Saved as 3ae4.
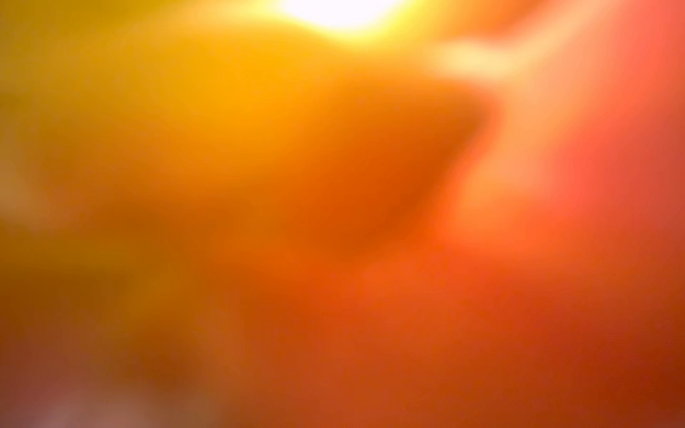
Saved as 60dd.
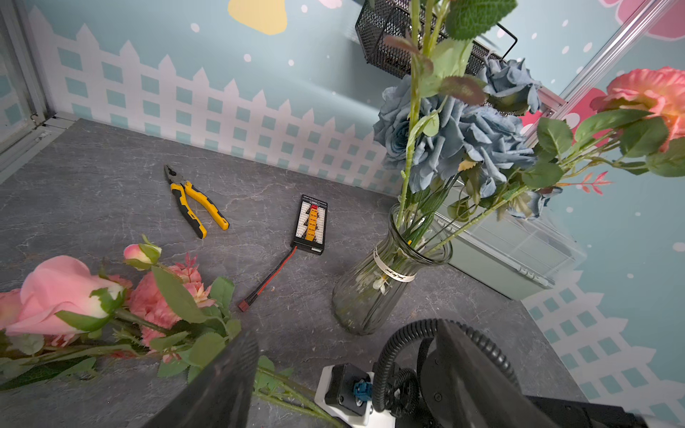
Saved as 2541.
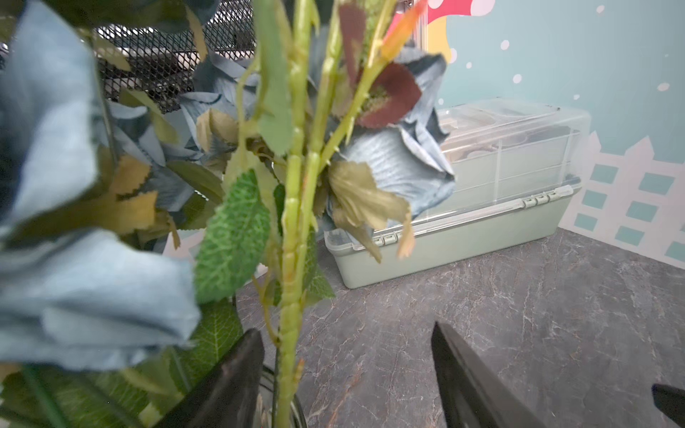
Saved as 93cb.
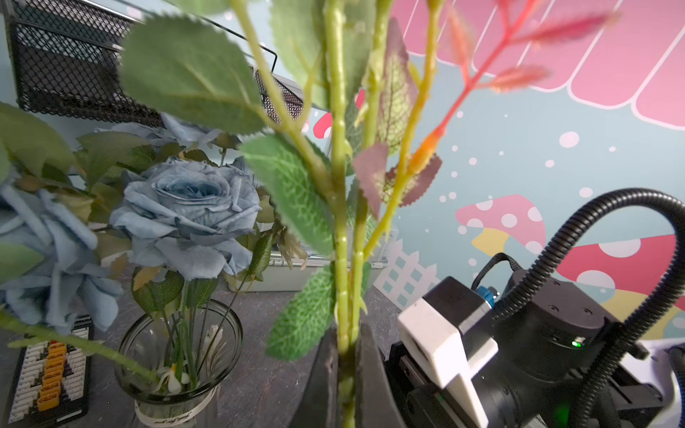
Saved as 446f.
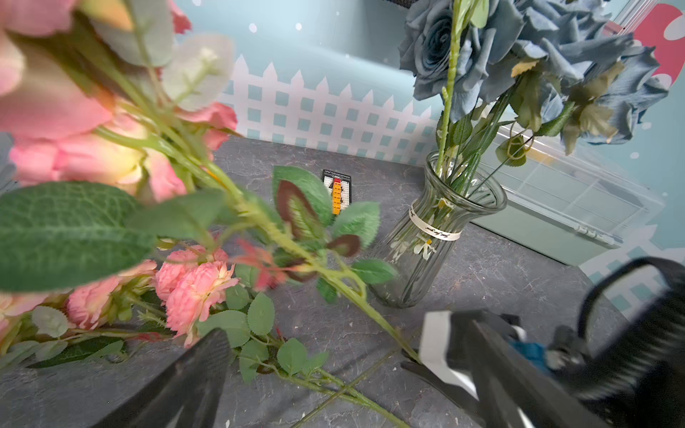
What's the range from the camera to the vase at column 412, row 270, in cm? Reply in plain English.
Maybe 32.1 cm.
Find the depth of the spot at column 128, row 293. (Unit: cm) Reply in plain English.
The depth is 25.5 cm.
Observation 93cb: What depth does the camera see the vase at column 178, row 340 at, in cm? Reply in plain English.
I'd estimate 22.5 cm.
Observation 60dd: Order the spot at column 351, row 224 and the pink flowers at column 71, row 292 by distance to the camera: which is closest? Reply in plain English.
The pink flowers at column 71, row 292 is nearer the lens.
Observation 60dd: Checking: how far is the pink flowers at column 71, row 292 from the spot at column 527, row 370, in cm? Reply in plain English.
Just about 78.3 cm.
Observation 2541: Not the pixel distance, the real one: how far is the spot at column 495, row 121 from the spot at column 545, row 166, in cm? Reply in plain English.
Just about 10.0 cm.
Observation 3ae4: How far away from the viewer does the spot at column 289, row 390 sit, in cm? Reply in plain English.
Roughly 2.7 cm.
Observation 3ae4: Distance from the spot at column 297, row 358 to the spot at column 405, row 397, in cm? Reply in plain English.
It comes to 1.4 cm.
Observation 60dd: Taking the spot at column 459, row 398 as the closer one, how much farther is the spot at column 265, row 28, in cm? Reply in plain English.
Around 41.1 cm, I think.
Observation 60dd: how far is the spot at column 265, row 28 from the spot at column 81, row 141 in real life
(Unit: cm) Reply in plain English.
~40.0 cm
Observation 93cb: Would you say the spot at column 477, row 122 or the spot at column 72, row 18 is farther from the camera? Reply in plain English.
the spot at column 477, row 122
